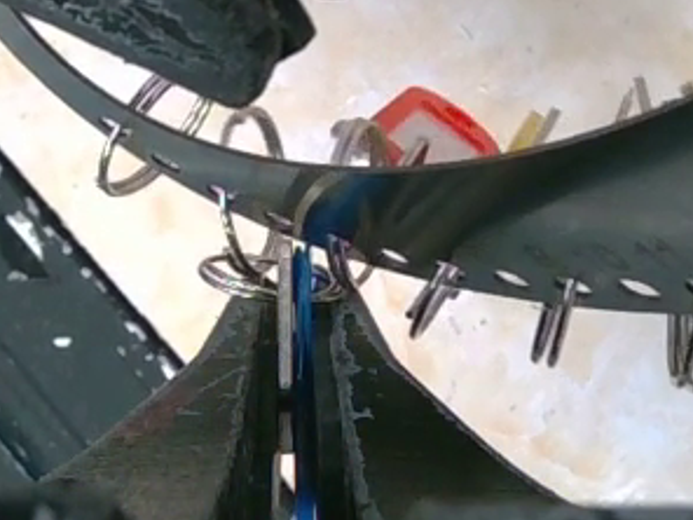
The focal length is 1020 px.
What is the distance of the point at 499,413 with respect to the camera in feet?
0.946

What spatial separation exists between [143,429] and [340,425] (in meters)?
0.017

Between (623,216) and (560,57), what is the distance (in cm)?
19.1

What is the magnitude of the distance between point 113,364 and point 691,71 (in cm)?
19.1

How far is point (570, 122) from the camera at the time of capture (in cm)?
26.9

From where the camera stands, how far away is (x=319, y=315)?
122 mm

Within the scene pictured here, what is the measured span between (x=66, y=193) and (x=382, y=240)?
0.710 ft

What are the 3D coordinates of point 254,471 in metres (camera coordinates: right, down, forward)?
(-0.007, 0.016, 0.080)

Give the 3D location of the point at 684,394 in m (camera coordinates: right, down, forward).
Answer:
(0.088, 0.035, 0.271)

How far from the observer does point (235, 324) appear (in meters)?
0.118

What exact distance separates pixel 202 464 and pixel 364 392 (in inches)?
0.84

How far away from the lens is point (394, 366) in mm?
107

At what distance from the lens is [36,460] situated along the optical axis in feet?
1.096

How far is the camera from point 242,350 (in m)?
0.108

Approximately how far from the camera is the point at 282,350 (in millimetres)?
112

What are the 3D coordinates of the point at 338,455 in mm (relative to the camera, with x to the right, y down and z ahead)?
(-1, 16, 85)

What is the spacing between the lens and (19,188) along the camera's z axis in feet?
1.055
